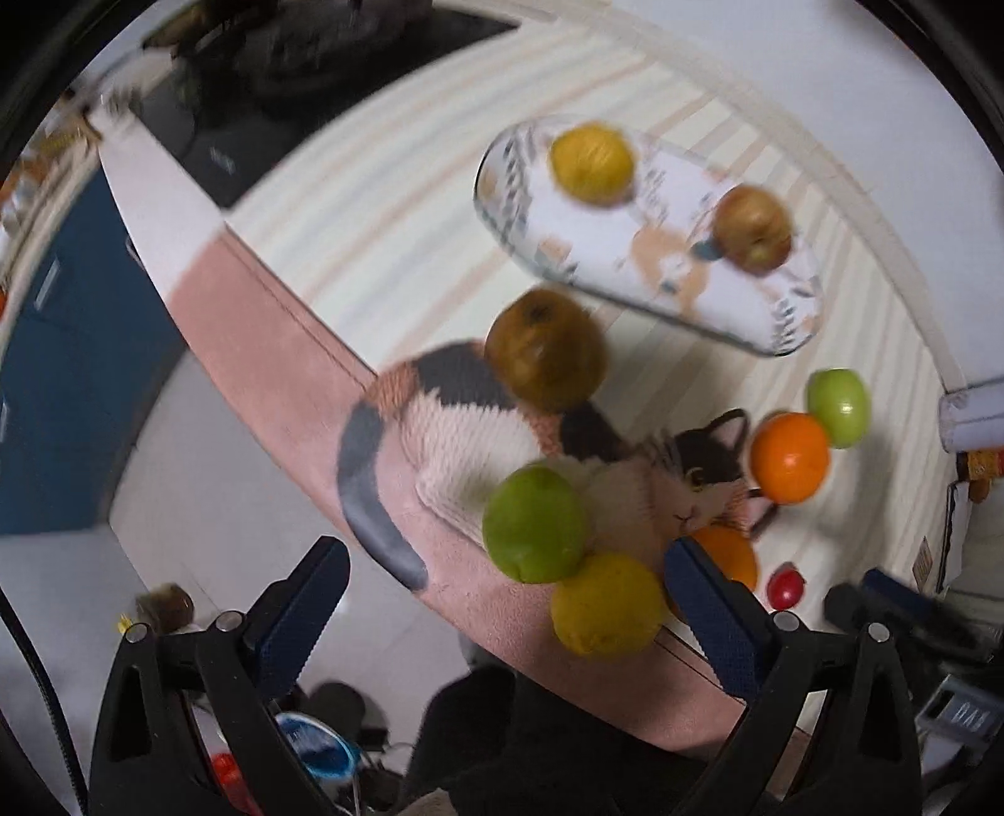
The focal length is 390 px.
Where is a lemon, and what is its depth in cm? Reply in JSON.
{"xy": [608, 610], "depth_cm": 16.4}
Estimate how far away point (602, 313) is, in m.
0.239
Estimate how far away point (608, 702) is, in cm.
21.5
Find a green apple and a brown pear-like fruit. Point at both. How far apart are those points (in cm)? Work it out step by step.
Green apple: pixel (534, 525), depth ~ 17.8 cm
Brown pear-like fruit: pixel (545, 346), depth ~ 17.2 cm
Difference across the image ~ 8.3 cm
Depth difference = 17.8 - 17.2 = 0.6 cm
Total distance = sqrt(difference across the image**2 + depth difference**2) = sqrt(8.3**2 + 0.6**2) = 8.3 cm
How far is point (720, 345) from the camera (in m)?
0.241
